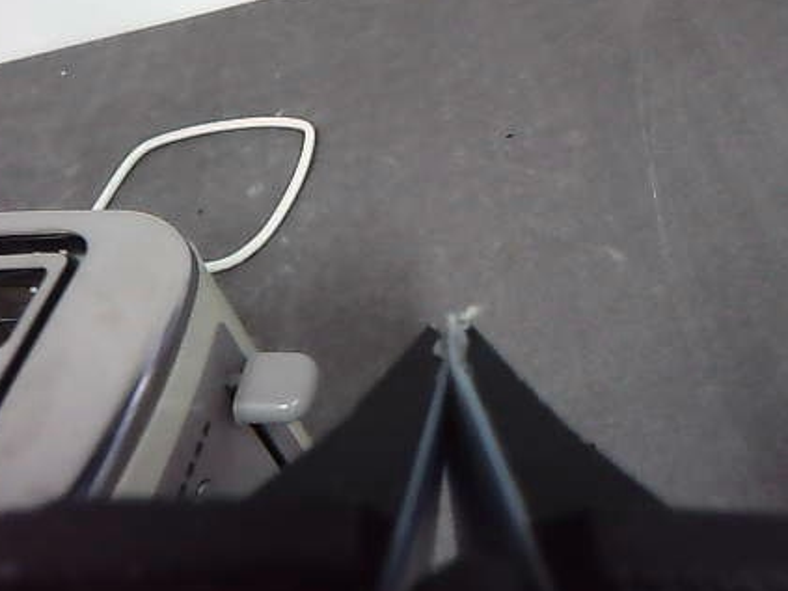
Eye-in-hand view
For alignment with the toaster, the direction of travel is left.
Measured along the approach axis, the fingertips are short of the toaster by 12.1 centimetres.
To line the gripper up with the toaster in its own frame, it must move 8.0 centimetres down.
